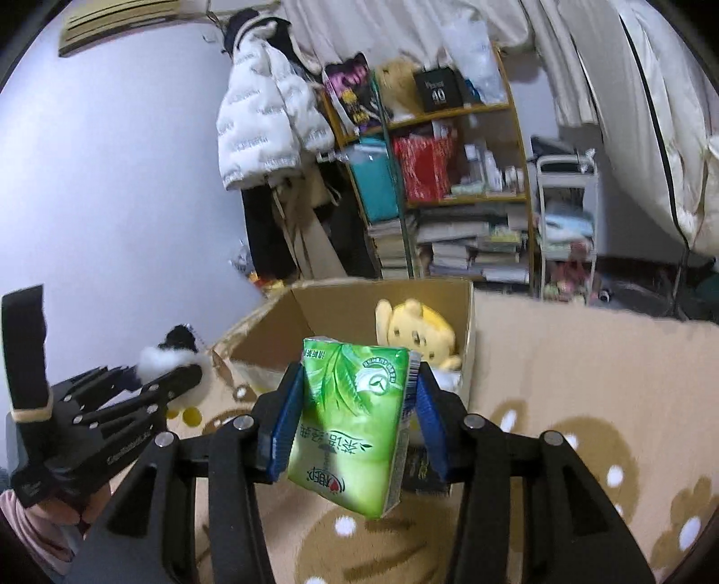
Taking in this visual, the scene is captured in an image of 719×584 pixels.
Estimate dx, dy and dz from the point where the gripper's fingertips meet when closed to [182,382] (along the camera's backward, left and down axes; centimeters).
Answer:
(-3.2, 12.5, 2.3)

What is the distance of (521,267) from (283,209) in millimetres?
1000

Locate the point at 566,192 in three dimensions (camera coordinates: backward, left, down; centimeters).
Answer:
(-73.5, -74.9, -38.0)

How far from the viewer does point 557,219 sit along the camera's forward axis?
66.9cm

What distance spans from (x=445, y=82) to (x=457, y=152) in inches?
11.51

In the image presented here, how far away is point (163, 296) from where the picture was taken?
104.1 cm

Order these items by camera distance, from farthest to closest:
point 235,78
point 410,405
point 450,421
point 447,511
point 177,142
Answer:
point 177,142
point 235,78
point 447,511
point 410,405
point 450,421

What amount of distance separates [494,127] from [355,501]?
1244mm

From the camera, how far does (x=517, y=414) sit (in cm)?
23.9

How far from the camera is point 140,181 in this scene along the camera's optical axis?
868mm

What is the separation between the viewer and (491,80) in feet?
1.97

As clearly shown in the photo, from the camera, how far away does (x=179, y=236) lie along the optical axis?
3.480 feet

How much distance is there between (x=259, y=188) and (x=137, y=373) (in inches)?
41.64

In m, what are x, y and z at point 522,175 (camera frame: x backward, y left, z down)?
(-0.776, -0.575, -0.427)

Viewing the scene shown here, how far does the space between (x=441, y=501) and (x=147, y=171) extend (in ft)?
4.75

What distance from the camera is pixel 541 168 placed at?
1.893ft

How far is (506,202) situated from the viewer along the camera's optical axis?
0.87m

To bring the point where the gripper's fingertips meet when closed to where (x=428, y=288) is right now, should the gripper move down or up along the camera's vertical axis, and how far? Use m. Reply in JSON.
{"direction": "up", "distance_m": 0.047}

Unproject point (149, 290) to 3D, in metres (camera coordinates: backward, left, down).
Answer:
(-0.986, 0.935, -0.033)

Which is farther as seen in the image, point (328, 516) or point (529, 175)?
point (529, 175)

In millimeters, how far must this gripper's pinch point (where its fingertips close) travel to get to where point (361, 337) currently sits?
259

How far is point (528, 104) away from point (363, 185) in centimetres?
78.1

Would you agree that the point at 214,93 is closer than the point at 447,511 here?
No

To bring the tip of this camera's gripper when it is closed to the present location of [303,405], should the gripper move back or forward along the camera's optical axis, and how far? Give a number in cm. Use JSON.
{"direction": "back", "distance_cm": 2.0}

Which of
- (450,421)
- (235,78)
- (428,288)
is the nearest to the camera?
(450,421)

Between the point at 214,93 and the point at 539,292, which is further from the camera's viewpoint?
the point at 214,93

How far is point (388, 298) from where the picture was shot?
12.95 inches
